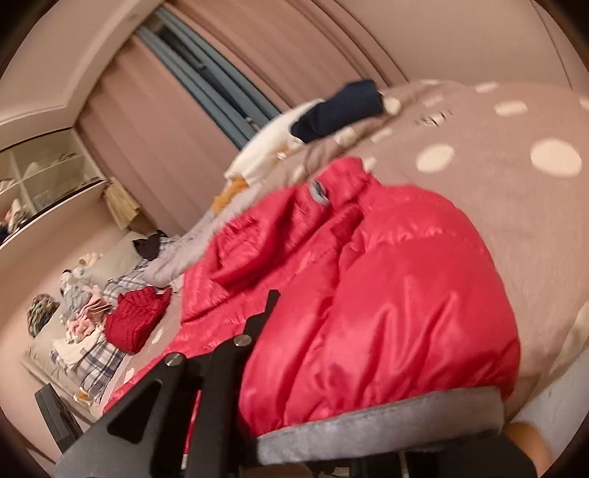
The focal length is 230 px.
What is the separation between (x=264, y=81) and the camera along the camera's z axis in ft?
3.75

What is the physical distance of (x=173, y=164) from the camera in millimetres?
1428

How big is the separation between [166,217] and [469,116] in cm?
191.3

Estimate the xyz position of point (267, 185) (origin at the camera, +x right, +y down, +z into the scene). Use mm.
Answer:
(-84, -161, 651)

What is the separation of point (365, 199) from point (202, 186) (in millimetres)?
1508

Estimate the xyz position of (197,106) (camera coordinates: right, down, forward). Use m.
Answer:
(-0.657, -0.905, 1.221)

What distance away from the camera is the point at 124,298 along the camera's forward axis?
70.7 cm

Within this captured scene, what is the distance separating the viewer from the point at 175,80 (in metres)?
1.11

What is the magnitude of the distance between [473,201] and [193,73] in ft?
5.45

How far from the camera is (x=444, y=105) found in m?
0.35

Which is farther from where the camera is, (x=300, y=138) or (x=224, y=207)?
(x=224, y=207)

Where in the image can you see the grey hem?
[367, 430]

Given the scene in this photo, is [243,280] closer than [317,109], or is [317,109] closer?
[243,280]

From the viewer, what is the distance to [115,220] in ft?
4.87

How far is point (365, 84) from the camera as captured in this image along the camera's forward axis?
0.57 metres

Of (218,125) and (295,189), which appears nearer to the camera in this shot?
(295,189)

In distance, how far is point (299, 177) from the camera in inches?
24.73

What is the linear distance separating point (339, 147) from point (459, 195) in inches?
18.65
